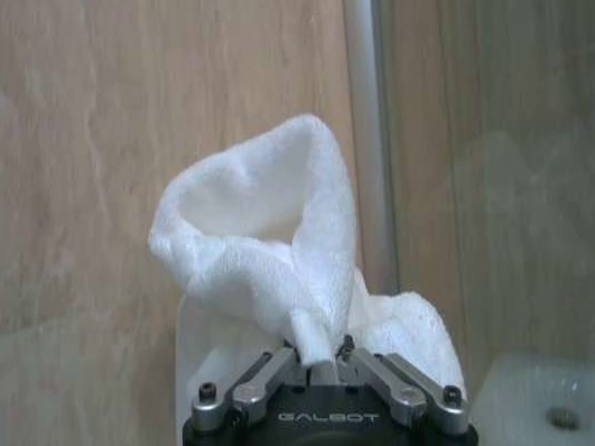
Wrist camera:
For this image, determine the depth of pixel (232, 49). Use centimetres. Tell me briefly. The range from the camera to pixel (232, 49) is 34.7 cm.
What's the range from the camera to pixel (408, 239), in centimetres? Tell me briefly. Pixel (408, 239) lies at roughly 52.4 cm from the camera.
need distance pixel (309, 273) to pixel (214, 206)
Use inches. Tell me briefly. The 3D distance between pixel (309, 273) and pixel (214, 206) comes to 3.5 in.
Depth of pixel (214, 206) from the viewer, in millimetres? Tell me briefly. In camera coordinates, pixel (214, 206) has a depth of 248 mm.
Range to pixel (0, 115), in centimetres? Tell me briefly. In camera coordinates, pixel (0, 115) has a depth of 21.6 cm.
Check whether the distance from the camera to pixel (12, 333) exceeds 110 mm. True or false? true
